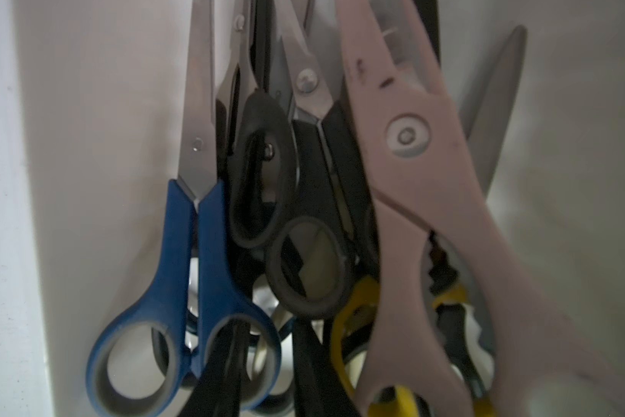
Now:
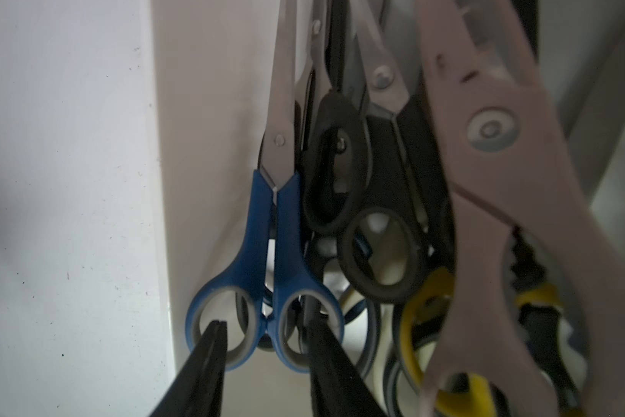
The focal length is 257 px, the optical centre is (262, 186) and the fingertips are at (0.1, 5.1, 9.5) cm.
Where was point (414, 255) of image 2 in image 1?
[341, 265]
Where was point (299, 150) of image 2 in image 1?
[223, 156]
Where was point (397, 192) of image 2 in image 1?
[324, 200]
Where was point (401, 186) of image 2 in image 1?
[327, 194]
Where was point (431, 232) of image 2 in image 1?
[357, 241]
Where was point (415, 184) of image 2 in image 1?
[341, 192]
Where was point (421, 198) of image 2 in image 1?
[346, 206]
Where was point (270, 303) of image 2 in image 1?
[195, 331]
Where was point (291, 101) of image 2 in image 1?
[211, 100]
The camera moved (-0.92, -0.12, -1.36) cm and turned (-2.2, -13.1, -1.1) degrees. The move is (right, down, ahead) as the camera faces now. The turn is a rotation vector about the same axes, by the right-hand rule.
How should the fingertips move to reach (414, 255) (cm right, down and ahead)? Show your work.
Same point in image 1: (341, 265)
Lens distortion: small
Without the rotation = (341, 265) rotated by (2.2, 13.1, 1.1) degrees = (408, 264)
Parallax in y = 264 - 255 = 9 px, too small to triangulate
Depth by eye ≈ 8.4 cm
Right of the camera ≈ 5.0 cm
Down from the camera ≈ 2.1 cm
From the fingertips = (right, down, depth) - fingertips = (5.0, 2.1, 8.4) - (0.1, 5.1, 9.5) = (4.9, -3.0, -1.1) cm
Is that point where the fingertips would close? no
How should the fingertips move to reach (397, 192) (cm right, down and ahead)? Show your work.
Same point in image 1: (324, 200)
Lens distortion: small
Without the rotation = (324, 200) rotated by (2.2, 13.1, 1.1) degrees = (391, 193)
Parallax in x = 391 - 397 = -6 px, too small to triangulate
Depth by eye ≈ 8.8 cm
Right of the camera = (x - centre x) × depth / focal length = (397 - 262) × 8.8 / 257 = 4.6 cm
Down from the camera = (y - centre y) × depth / focal length = (192 - 186) × 8.8 / 257 = 0.2 cm
From the fingertips = (right, down, depth) - fingertips = (4.6, 0.2, 8.8) - (0.1, 5.1, 9.5) = (4.5, -4.9, -0.7) cm
Is that point where the fingertips would close? no
